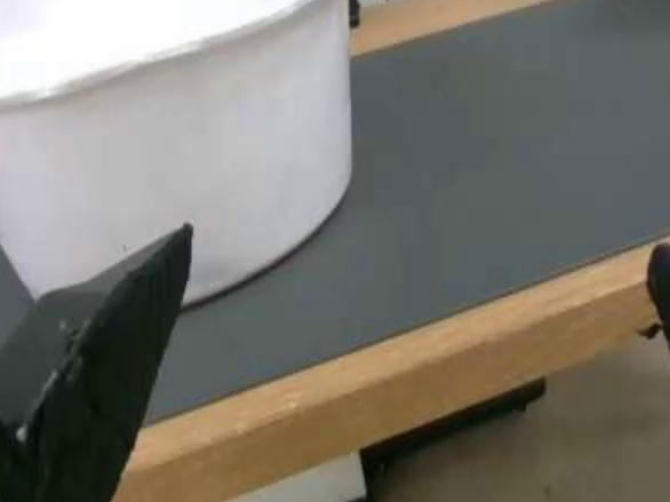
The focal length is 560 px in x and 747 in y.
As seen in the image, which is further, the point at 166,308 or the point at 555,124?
the point at 555,124

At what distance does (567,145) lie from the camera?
0.325m

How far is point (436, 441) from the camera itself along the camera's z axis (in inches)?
49.88

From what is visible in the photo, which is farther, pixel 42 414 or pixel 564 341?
pixel 564 341

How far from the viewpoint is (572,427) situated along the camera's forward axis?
120.7 cm

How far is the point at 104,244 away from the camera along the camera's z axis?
25.6 centimetres

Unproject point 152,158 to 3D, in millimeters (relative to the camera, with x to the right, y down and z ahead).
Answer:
(-76, -29, 240)

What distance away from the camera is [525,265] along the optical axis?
248mm

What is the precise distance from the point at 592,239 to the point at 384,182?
0.426 ft

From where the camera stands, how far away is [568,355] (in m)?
0.241

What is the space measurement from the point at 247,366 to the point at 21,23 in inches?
27.16

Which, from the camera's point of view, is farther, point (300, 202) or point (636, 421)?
point (636, 421)

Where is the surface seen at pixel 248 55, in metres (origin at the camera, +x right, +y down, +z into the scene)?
(-0.036, -0.062, 0.239)

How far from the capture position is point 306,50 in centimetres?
26.3

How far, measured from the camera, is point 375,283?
0.872ft

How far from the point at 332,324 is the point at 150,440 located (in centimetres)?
8.3

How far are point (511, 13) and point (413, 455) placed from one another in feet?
2.816

